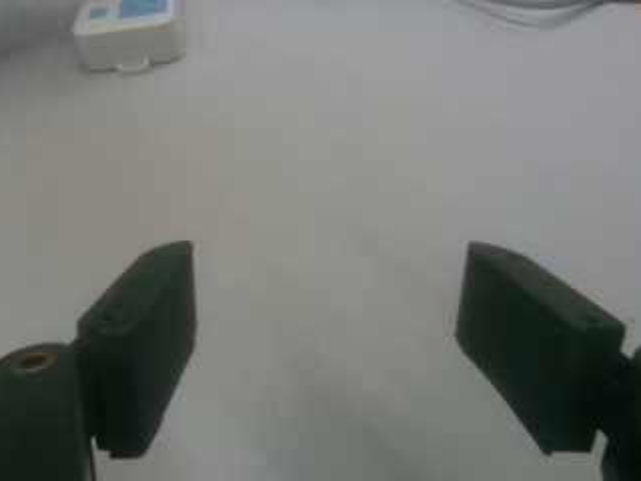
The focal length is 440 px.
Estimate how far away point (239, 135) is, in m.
0.259
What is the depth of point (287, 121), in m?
0.265
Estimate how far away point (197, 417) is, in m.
0.161
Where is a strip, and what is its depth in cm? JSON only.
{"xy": [129, 25], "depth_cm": 29.1}
